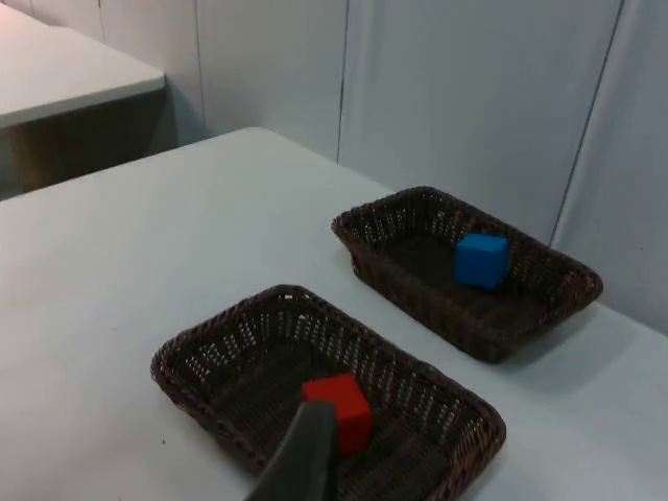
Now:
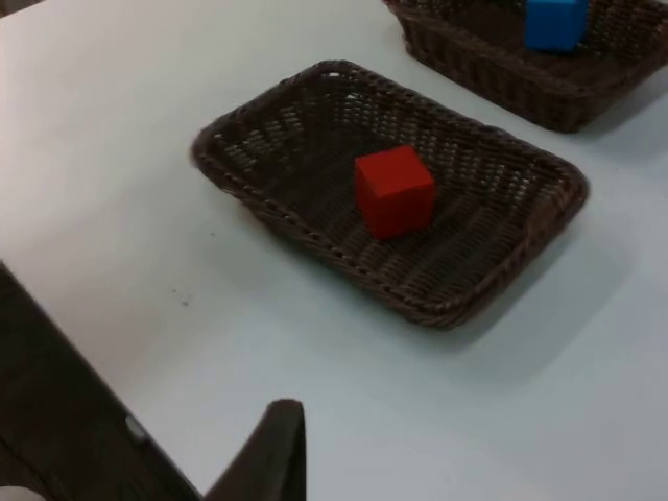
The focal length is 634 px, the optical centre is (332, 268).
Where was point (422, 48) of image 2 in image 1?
[367, 275]
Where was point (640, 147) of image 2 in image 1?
[553, 382]
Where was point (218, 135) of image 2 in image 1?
[178, 349]
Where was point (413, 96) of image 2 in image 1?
[357, 326]
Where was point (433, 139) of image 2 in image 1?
[373, 365]
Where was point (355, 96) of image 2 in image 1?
[306, 317]
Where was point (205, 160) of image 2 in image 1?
[164, 376]
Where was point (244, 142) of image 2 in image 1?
[202, 354]
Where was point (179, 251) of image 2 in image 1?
[126, 459]
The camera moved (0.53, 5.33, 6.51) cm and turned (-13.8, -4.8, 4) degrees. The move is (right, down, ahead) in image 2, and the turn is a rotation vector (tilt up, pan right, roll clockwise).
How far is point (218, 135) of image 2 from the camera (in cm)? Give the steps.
Same point in image 1: (178, 349)
Lens distortion: small
Corrected for the turn = (178, 349) rotated by (13.8, 4.8, -4) degrees = (234, 204)
Shift in y = 204 - 135 = 69 px
Pixels from centre = 204 - 268 = -64 px
Depth = (focal length * move down - pixels from centre * move ahead) / shift = (634 * 5.33 - (-64) * 6.51) / 69 = (3379.22 - (-416.64)) / 69 = 3795.86 / 69 = 55.0 cm
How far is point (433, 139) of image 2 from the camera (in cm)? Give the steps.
Same point in image 1: (373, 365)
Lens distortion: small
Corrected for the turn = (373, 365) rotated by (13.8, 4.8, -4) degrees = (428, 207)
Shift in y = 207 - 139 = 68 px
Pixels from centre = 207 - 268 = -61 px
Depth = (focal length * move down - pixels from centre * move ahead) / shift = (634 * 5.33 - (-61) * 6.51) / 68 = (3379.22 - (-397.11)) / 68 = 3776.33 / 68 = 55.5 cm
